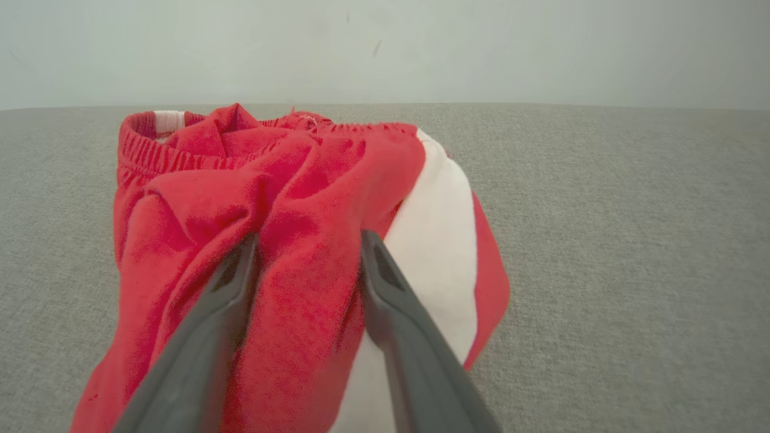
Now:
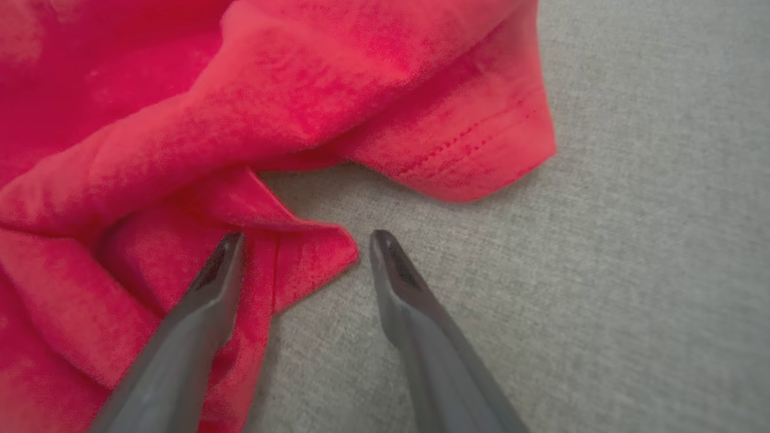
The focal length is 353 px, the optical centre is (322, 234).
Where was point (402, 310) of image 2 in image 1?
on the gripper
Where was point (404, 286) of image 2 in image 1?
on the gripper
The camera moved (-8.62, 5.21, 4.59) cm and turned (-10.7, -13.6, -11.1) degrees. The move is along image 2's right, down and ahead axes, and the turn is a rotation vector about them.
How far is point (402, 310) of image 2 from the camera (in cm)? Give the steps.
Same point in image 1: it moves with the camera, so can't triangulate
Estimated depth: about 8.1 cm
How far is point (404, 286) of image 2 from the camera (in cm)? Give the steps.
Same point in image 1: it moves with the camera, so can't triangulate
Estimated depth: about 8.7 cm
